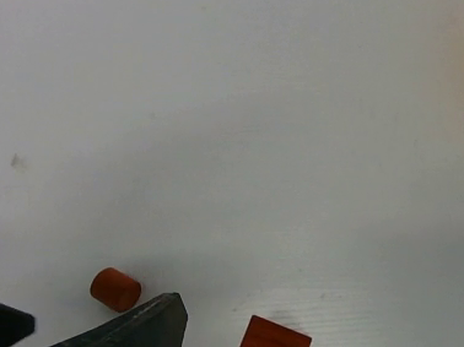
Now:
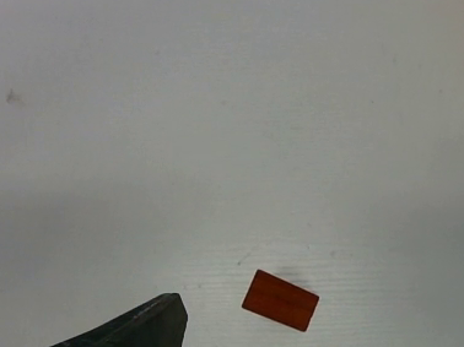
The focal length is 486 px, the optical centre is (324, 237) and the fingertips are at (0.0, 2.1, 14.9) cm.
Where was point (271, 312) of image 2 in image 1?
out of view
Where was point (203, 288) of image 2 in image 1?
[200, 335]
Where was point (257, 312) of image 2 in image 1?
out of view
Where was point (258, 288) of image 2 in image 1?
[253, 333]
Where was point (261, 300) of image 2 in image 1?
[257, 344]
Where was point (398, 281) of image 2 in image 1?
[386, 319]
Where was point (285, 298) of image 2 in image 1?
[279, 341]
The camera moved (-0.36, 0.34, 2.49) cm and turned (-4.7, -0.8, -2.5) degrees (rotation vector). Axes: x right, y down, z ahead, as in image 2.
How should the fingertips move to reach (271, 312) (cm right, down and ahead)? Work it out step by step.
In image 1: out of view, so can't triangulate
Depth by eye ≈ 34.6 cm
Right of the camera = (x - centre x) × depth / focal length = (271 - 324) × 34.6 / 486 = -3.8 cm
Down from the camera = (y - centre y) × depth / focal length = (312 - 237) × 34.6 / 486 = 5.3 cm
Offset = (right, down, depth) - fingertips = (-3.8, 5.3, 34.6) - (0.0, 2.1, 14.9) = (-3.8, 3.2, 19.7) cm
Would the fingertips close on that exact spot? no
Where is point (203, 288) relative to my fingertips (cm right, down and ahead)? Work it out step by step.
In image 1: (200, 335)
Lens distortion: small
With the camera's turn undone = (200, 335) rotated by (4.7, 0.8, 2.5) degrees = (205, 289)
Parallax in x = 205 - 203 = 2 px, too small to triangulate
Depth by eye ≈ 38.0 cm
Right of the camera = (x - centre x) × depth / focal length = (203 - 324) × 38.0 / 486 = -9.5 cm
Down from the camera = (y - centre y) × depth / focal length = (288 - 237) × 38.0 / 486 = 4.0 cm
Offset = (right, down, depth) - fingertips = (-9.5, 4.0, 38.0) - (0.0, 2.1, 14.9) = (-9.5, 1.9, 23.1) cm
Would the fingertips close on that exact spot? no
